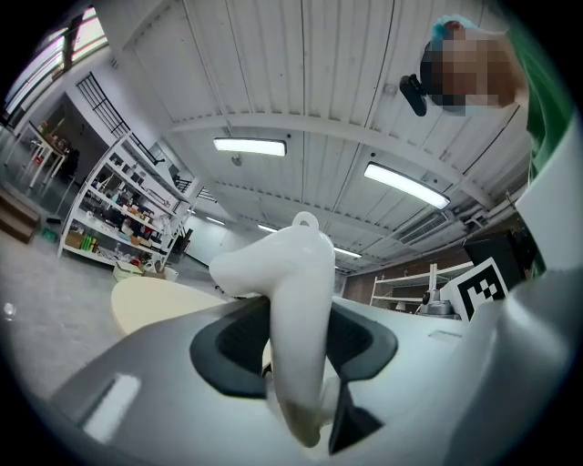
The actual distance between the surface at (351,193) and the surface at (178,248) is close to 6.3 metres.
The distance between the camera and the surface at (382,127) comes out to 1.1 metres.
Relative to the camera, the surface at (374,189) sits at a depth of 2.0 metres.
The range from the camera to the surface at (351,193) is 2.3 metres.
